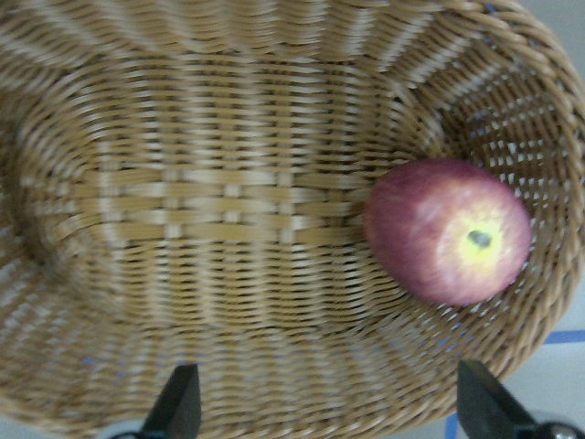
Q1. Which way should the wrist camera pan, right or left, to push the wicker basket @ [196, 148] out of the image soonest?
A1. right

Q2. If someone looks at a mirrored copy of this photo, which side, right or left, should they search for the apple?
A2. left

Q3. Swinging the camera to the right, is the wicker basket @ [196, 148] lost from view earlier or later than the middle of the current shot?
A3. earlier

